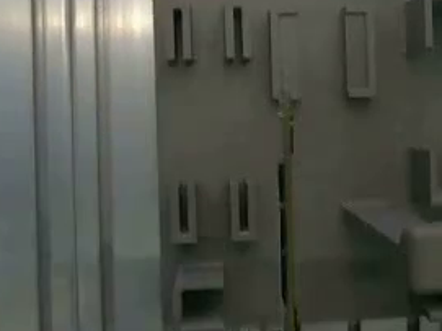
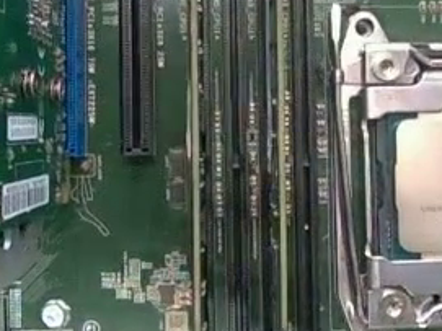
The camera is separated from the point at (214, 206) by 19 centimetres.
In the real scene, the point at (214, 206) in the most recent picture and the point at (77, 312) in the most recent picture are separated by 5 centimetres, point to point.
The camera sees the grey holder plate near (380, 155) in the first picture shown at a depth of 41 centimetres.
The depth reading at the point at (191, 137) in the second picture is 19 centimetres.
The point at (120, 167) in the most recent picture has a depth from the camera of 19 centimetres.
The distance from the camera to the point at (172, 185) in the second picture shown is 19 centimetres.
